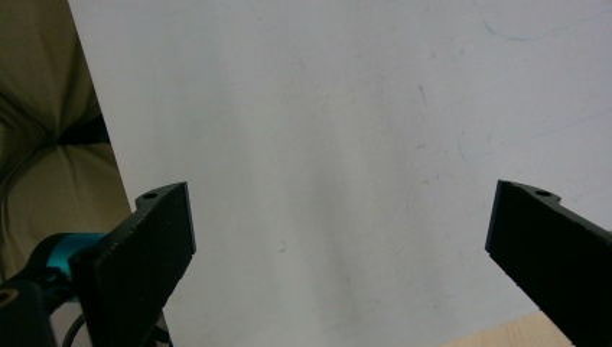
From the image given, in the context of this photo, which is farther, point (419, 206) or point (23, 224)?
point (23, 224)

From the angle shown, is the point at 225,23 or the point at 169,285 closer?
the point at 169,285

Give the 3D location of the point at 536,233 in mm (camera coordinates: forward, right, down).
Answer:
(78, 58, 15)

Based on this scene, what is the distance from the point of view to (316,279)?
0.755 feet

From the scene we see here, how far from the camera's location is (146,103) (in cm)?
24.0

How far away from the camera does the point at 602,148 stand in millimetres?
234

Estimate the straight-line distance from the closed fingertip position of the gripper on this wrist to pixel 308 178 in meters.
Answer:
0.123

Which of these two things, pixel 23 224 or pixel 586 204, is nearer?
pixel 586 204

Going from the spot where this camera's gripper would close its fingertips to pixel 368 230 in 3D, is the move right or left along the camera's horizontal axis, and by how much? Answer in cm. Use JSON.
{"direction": "right", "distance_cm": 3.8}

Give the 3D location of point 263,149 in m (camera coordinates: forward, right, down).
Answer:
(0.237, -0.032, -0.017)

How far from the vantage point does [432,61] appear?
23.9cm

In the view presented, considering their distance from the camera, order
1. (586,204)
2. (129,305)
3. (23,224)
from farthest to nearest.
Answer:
(23,224) → (586,204) → (129,305)

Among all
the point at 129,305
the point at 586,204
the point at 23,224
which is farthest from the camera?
the point at 23,224

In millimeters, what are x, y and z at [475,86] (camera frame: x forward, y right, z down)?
(238, 130, -66)

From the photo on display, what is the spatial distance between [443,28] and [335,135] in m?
0.118

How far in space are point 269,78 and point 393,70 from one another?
9.5cm

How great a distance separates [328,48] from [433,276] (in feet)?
0.618

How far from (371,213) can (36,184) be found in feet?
1.257

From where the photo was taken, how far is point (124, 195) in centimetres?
35.5

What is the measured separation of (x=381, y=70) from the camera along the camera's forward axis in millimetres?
239

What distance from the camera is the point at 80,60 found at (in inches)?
15.43

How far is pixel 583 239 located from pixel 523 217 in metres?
0.018

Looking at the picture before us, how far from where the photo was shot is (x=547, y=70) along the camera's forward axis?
23.8 cm

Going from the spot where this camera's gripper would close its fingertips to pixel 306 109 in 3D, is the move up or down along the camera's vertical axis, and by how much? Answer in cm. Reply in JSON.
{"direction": "up", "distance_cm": 5.5}

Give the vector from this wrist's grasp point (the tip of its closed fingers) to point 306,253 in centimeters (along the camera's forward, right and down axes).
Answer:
(11.9, -0.8, 5.3)

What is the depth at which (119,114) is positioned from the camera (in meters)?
0.239

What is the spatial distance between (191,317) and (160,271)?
7.02 inches
